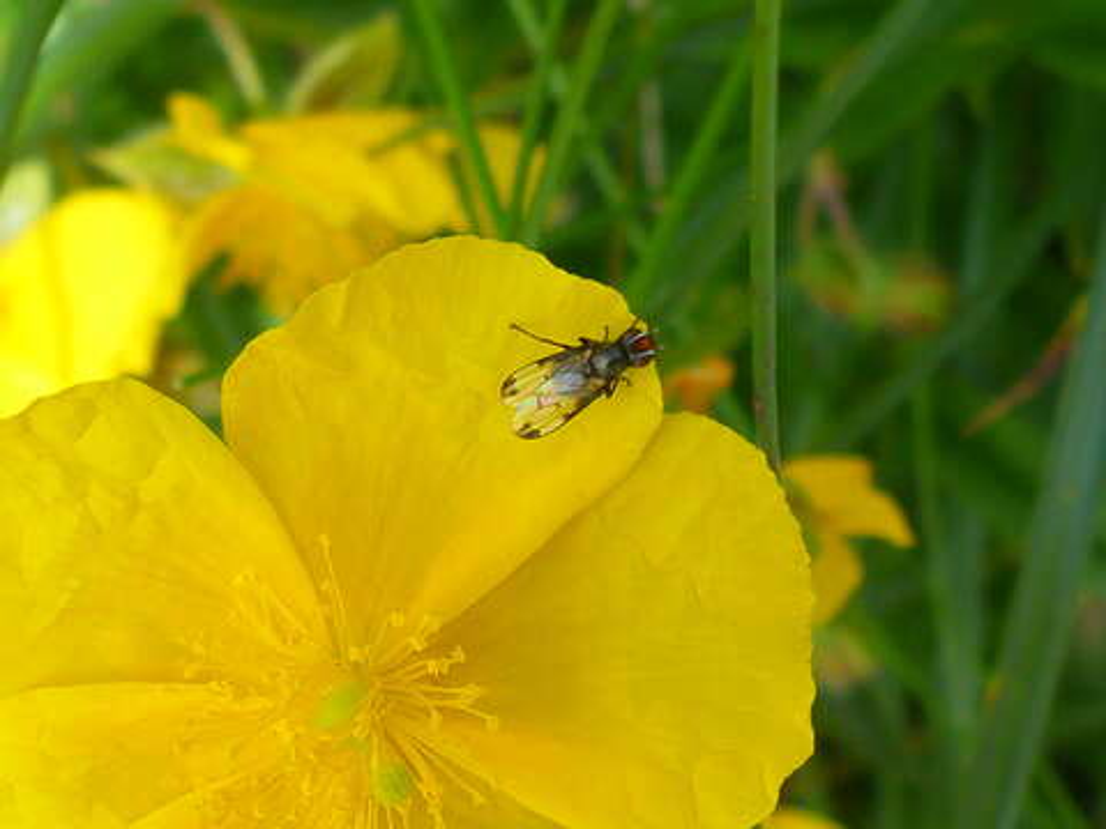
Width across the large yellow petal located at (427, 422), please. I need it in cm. 1.6
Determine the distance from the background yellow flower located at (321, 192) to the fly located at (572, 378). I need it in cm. 2.8
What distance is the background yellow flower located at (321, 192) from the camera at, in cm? 11.3
